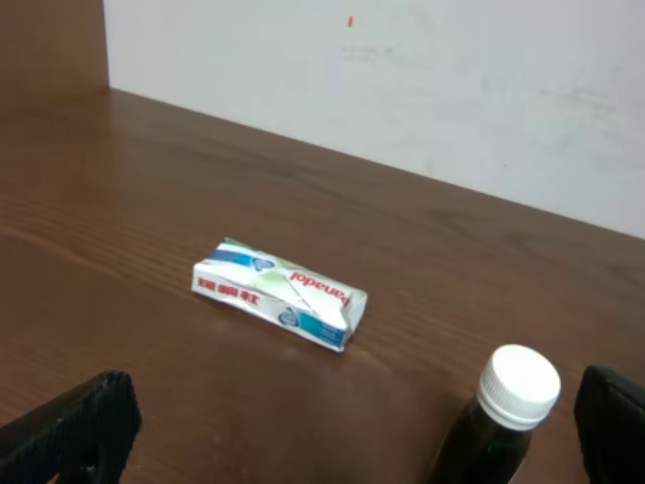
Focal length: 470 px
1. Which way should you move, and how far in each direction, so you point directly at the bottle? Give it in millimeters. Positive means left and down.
-59, 91
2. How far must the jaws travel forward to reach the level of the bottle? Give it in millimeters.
62
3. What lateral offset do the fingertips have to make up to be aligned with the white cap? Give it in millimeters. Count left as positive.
-69
